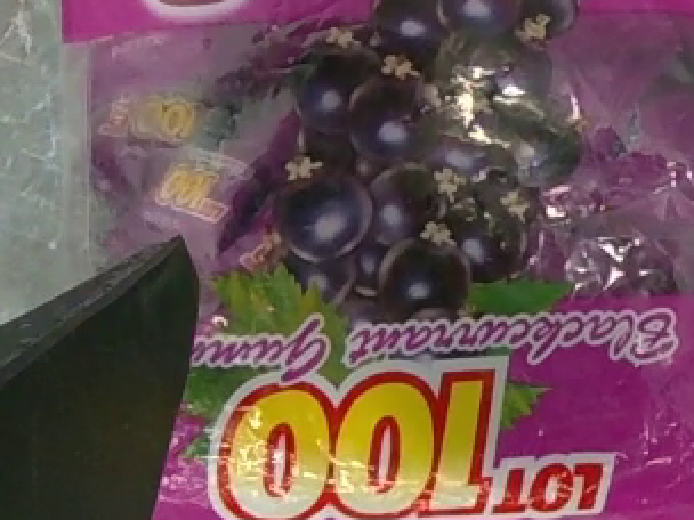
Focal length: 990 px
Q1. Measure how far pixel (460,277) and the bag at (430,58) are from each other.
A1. ~3.9 centimetres

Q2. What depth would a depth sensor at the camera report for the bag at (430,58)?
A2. ~16.8 centimetres

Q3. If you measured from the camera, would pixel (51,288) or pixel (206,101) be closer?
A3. pixel (206,101)

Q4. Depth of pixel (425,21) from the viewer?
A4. ~16.8 centimetres

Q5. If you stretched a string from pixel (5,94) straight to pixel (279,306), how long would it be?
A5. ~12.8 centimetres

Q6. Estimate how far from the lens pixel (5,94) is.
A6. ~26.3 centimetres

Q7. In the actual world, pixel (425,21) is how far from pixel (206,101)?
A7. ~4.1 centimetres

